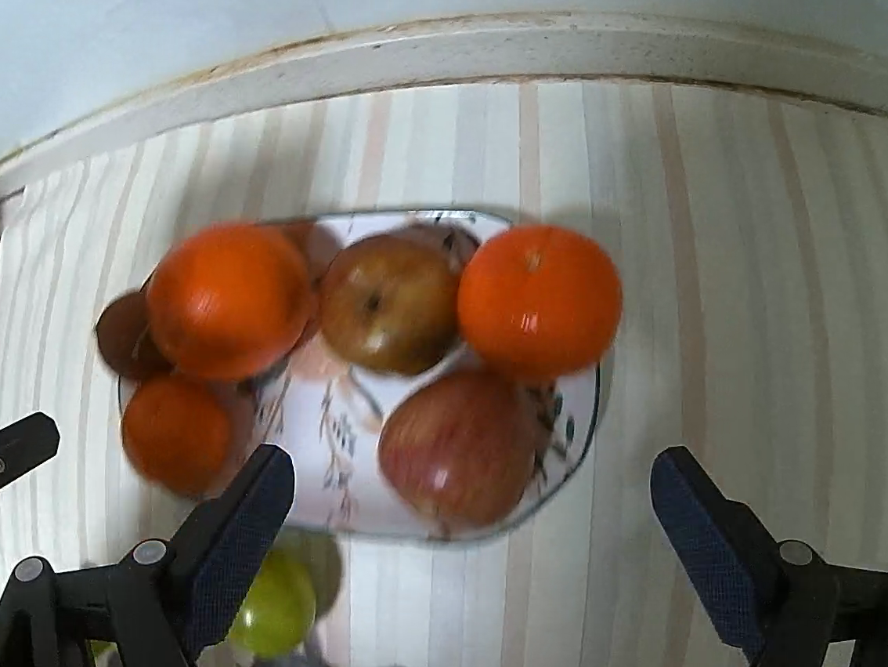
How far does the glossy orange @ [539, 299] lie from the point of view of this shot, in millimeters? Around 167 mm.
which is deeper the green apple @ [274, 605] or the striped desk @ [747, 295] The striped desk is deeper.
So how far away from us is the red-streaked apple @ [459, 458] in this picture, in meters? 0.162 m from the camera.
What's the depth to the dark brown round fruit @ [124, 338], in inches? That's 8.0 in.
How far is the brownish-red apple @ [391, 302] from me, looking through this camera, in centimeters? About 18.6 cm.
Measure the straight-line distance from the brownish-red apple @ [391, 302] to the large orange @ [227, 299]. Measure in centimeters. Somewhere around 7.2 cm.
